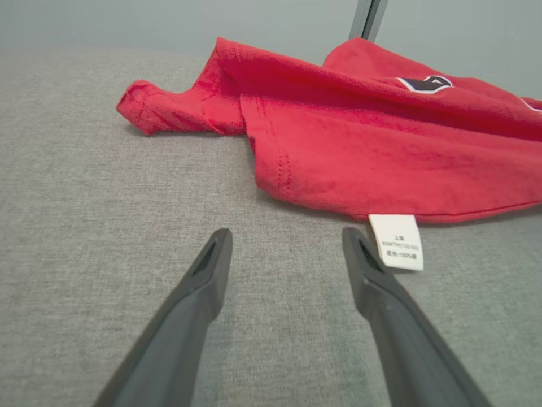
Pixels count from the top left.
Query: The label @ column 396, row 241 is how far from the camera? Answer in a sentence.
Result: I'd estimate 13.9 centimeters.
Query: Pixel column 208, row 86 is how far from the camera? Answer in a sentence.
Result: I'd estimate 21.5 centimeters.
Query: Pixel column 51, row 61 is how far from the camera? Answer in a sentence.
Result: I'd estimate 28.0 centimeters.
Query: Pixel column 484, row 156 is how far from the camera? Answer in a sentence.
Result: I'd estimate 16.5 centimeters.
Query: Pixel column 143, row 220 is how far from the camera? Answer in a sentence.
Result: I'd estimate 14.3 centimeters.
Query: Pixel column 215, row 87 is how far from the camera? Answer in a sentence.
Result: I'd estimate 21.4 centimeters.
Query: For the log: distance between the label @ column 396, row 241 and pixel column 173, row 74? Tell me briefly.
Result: Approximately 25.2 centimeters.
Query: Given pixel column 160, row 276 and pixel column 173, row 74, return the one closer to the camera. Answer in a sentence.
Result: Pixel column 160, row 276 is in front.
